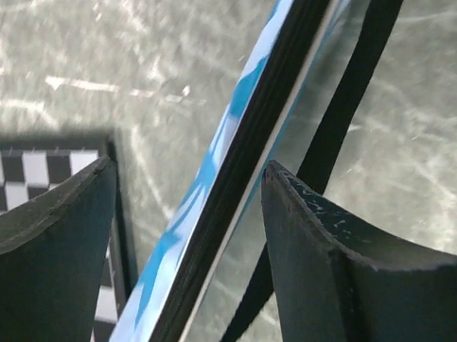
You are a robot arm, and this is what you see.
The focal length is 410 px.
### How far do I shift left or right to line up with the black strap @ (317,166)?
Just about 9.5 cm right.

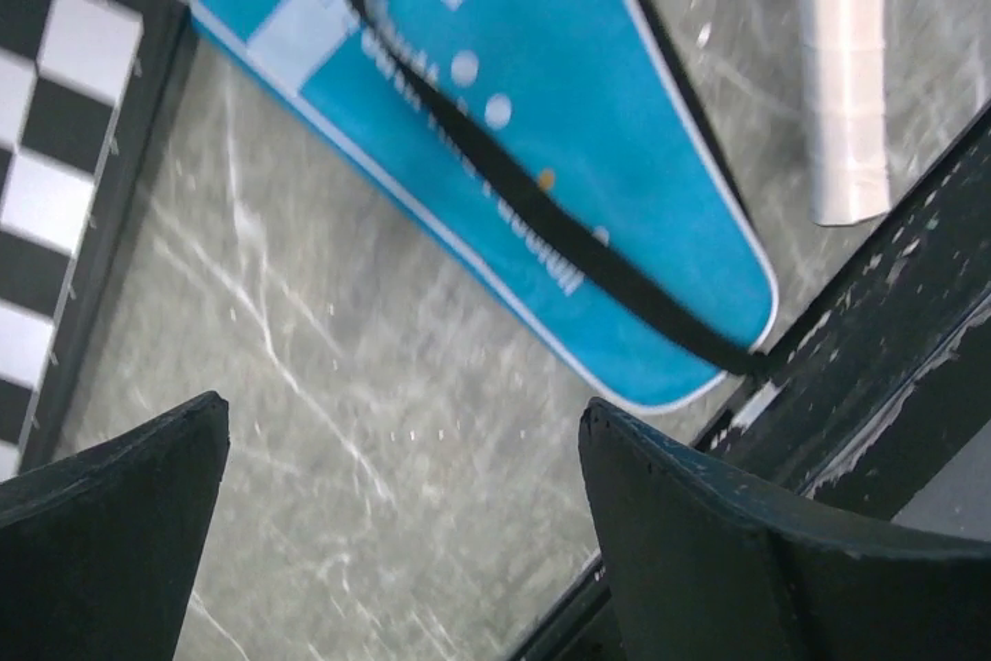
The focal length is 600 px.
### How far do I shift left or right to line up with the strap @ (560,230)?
Just about 6.8 cm right.

